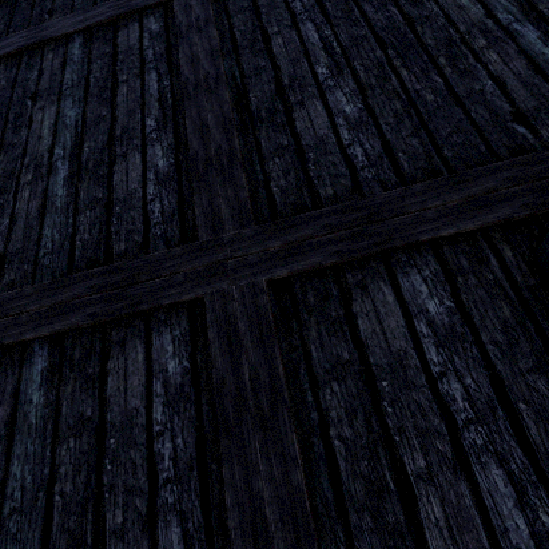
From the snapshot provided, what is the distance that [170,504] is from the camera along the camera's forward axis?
5.35 ft

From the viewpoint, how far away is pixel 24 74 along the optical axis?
357 centimetres

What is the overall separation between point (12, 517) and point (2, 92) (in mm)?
3317

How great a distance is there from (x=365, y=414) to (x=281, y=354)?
42 centimetres

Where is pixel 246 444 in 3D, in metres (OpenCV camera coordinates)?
(-0.12, 0.68, 1.67)

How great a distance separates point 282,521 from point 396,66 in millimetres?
2586

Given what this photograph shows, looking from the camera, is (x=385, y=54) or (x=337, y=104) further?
(x=385, y=54)

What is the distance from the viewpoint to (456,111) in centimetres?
244

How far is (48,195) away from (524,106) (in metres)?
2.82

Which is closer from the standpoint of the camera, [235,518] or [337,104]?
[235,518]

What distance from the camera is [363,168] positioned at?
2.34 m

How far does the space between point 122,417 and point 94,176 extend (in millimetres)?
1612

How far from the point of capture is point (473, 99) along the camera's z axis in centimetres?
246

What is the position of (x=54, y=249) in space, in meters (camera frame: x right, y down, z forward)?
(-1.31, -0.15, 2.45)

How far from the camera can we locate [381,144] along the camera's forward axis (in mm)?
2409

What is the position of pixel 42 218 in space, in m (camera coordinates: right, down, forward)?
(-1.48, -0.35, 2.63)

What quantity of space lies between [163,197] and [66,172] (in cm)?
82

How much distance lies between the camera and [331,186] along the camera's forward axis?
7.61 feet

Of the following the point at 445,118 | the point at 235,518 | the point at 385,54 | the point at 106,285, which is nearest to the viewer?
the point at 235,518

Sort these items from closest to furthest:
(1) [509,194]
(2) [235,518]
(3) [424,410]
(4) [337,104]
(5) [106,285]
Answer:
(2) [235,518], (3) [424,410], (1) [509,194], (5) [106,285], (4) [337,104]

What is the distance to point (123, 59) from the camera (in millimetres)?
3378

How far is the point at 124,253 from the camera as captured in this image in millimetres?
2337

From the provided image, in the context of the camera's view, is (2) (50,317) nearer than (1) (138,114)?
Yes
